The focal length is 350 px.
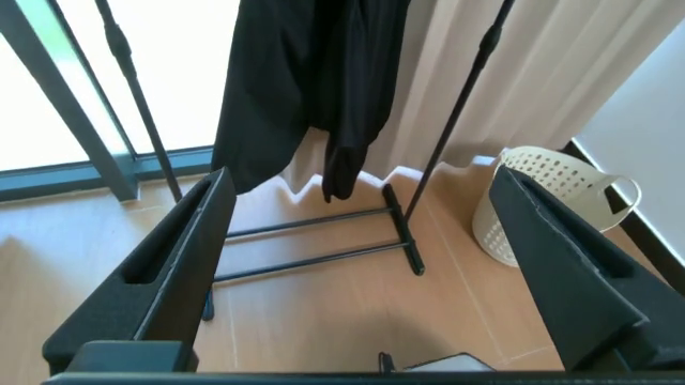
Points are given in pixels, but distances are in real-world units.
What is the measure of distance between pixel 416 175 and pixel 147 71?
1.137m

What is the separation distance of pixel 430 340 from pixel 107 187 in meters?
1.390

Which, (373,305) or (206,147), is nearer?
(373,305)

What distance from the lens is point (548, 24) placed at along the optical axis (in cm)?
107.9

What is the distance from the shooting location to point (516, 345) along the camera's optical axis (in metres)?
1.191

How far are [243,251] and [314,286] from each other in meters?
0.296

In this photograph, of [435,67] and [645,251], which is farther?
[645,251]

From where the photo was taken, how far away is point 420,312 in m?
1.224

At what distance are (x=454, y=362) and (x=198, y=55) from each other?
3.946 feet

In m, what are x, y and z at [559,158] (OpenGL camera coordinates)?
(0.837, 0.128, -1.316)

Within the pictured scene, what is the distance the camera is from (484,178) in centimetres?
164.4

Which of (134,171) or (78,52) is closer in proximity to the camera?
(78,52)

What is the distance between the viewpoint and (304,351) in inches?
43.87

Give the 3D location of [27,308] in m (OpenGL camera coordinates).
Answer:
(-1.015, -0.380, -1.135)

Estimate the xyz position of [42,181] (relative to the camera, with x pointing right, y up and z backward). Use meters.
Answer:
(-1.122, 0.042, -1.316)

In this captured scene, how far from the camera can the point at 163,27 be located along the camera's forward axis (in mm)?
1035

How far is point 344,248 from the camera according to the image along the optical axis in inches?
52.58

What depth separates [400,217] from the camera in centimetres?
141.3

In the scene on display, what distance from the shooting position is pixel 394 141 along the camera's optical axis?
131.9 centimetres

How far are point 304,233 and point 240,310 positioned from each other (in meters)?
0.363

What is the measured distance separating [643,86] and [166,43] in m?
1.789
